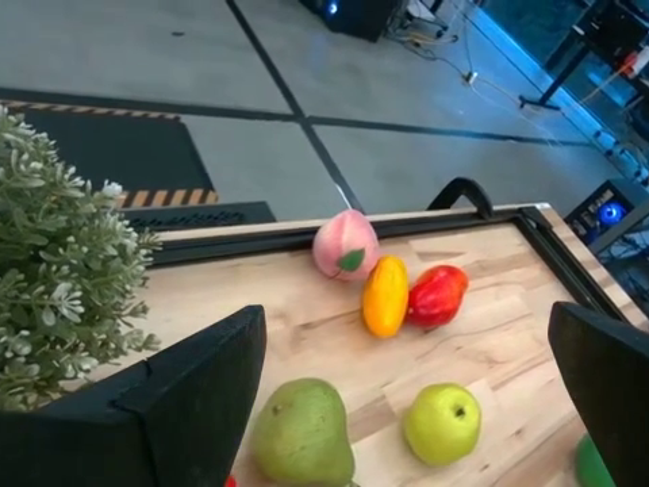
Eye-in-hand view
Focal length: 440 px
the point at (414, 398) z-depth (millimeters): 473
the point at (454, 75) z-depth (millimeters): 4123
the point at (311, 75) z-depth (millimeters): 2860
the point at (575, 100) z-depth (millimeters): 4653
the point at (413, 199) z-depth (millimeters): 2398
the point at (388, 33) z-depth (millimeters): 4023
